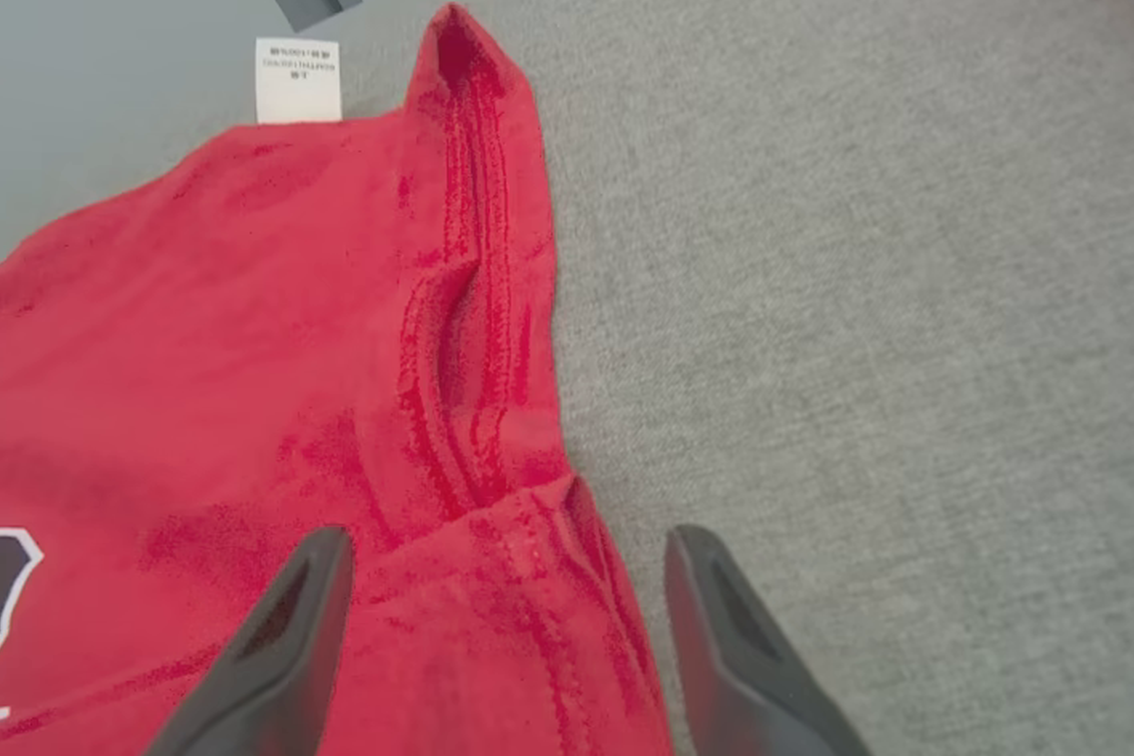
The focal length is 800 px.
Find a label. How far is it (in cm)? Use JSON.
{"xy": [297, 61], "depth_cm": 23.7}
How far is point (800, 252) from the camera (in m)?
0.158
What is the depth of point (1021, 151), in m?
0.153
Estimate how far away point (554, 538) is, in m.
0.136
